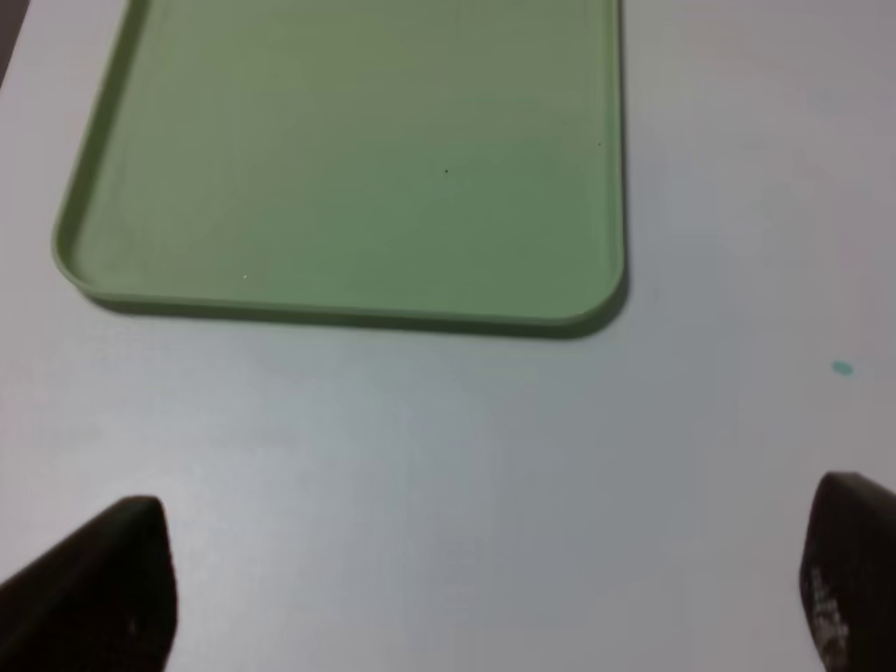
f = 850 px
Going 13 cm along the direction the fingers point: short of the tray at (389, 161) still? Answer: Yep.
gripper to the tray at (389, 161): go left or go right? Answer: Left.
